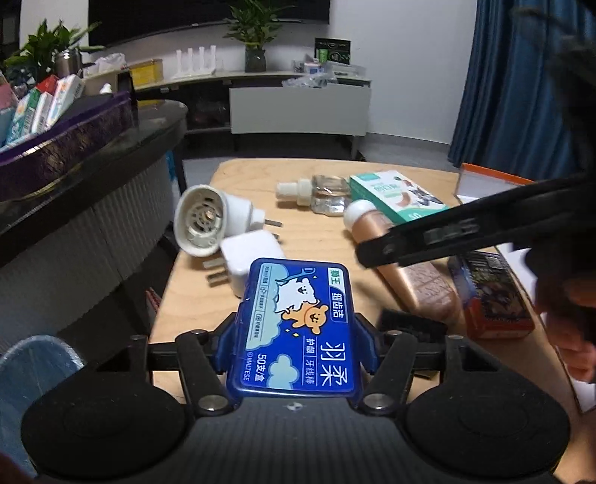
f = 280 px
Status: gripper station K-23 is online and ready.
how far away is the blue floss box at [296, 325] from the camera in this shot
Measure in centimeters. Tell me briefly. That's 12.5 centimeters.
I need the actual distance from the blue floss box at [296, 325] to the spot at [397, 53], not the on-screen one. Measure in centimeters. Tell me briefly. It's about 175.6 centimeters.
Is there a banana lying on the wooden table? No, there isn't.
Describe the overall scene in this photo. A black gripper is in front of a light wooden table holding white plugs or adapters, bottles and small boxes. A dark curved counter with items on it is on the left, and a blue curtain hangs on the right. In the background there are potted plants, a low cabinet and a dark screen on the wall.
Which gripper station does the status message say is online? The station that is online is K-23.
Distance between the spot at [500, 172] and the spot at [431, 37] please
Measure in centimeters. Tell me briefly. approx 154.0 centimeters
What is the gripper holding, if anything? A blue box with cartoon animals on it.
